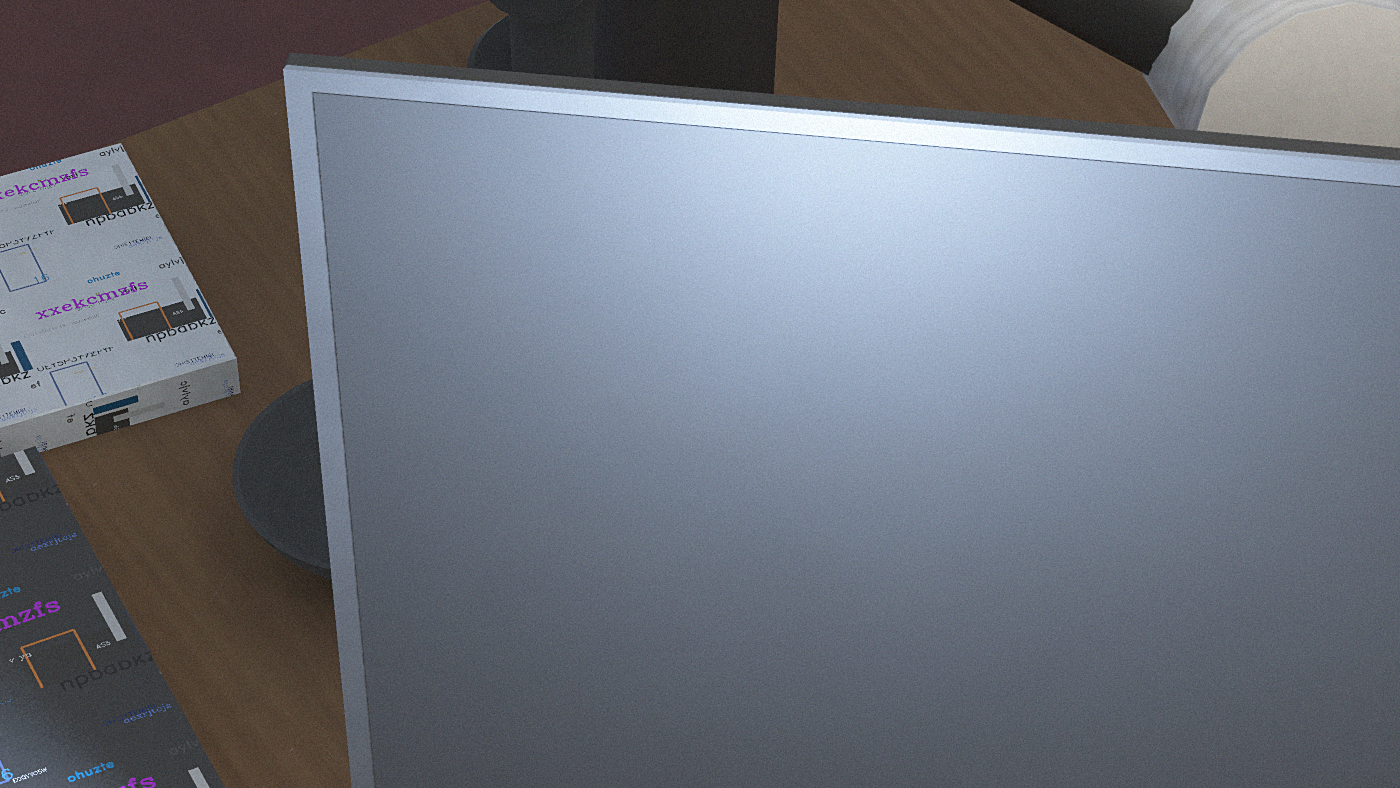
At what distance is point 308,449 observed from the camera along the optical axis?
1944 mm

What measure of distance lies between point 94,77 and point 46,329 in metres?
1.144

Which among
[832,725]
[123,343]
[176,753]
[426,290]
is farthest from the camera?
[123,343]

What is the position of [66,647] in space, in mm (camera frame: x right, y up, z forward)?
(-258, -103, 1836)

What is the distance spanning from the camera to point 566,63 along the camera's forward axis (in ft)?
6.799

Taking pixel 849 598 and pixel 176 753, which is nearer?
pixel 849 598

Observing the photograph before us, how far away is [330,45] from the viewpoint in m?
3.136

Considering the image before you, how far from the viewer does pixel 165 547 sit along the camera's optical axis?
192.3 centimetres

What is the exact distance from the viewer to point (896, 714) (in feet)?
5.041

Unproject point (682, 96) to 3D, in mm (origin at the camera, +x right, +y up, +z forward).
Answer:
(-5, 90, 1369)

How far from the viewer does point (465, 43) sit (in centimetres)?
217.3

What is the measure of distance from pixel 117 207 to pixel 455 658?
562 millimetres

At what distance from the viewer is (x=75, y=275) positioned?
201.9 cm

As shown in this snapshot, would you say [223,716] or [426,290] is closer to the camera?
[426,290]

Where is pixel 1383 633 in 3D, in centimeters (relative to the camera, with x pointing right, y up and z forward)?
(22.4, -7.8, 147.5)

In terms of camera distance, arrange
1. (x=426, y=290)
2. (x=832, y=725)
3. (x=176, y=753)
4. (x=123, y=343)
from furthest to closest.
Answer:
1. (x=123, y=343)
2. (x=176, y=753)
3. (x=832, y=725)
4. (x=426, y=290)

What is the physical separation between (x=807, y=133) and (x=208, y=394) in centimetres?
67.0

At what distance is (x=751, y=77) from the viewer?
5.152ft

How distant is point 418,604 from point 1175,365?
0.940 ft

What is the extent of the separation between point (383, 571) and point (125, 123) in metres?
1.595

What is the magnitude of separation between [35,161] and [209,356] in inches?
43.46

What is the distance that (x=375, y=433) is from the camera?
4.863 feet

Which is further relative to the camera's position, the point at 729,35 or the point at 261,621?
the point at 261,621
